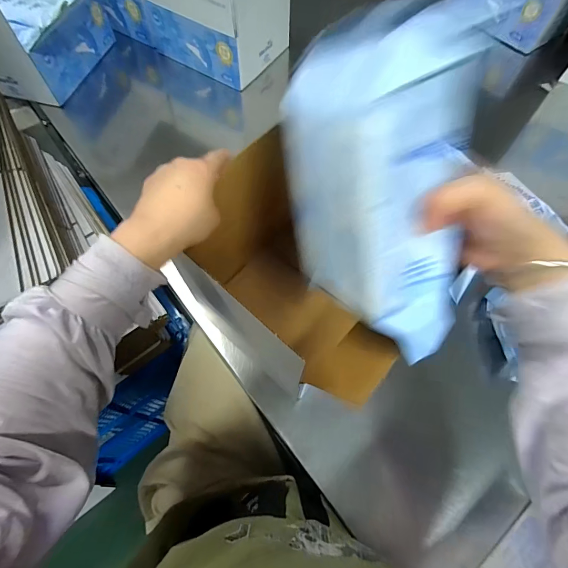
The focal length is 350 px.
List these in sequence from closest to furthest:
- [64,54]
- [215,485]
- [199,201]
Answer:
[199,201]
[215,485]
[64,54]

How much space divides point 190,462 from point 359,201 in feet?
1.372

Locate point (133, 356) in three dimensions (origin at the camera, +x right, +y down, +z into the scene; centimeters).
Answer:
(-27.7, 13.1, 64.6)

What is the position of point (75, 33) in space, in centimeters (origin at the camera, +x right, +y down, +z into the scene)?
(-42.2, -50.6, 68.8)

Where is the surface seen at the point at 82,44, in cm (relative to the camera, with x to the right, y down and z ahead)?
(-42.1, -49.9, 71.0)

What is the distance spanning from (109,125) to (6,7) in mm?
265

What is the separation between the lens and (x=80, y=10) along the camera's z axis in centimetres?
68.5

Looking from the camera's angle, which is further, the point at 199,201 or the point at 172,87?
the point at 172,87

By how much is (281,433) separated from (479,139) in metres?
1.049

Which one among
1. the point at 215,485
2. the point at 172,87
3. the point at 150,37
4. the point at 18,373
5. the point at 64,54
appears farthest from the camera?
the point at 172,87

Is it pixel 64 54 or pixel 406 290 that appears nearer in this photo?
pixel 406 290

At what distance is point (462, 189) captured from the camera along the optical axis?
228 millimetres

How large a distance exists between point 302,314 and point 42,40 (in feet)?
2.262

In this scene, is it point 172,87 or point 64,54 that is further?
point 172,87

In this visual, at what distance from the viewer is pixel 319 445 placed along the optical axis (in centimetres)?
45.6

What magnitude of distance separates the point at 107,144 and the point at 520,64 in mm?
992

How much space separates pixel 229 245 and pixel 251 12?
0.463 metres

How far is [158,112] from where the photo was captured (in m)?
0.948

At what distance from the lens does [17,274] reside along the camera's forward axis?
0.359m

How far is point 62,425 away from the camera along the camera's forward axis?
0.261m

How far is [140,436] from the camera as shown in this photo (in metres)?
1.075

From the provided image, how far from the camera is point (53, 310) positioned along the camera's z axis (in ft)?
0.796

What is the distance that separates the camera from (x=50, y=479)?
0.244m
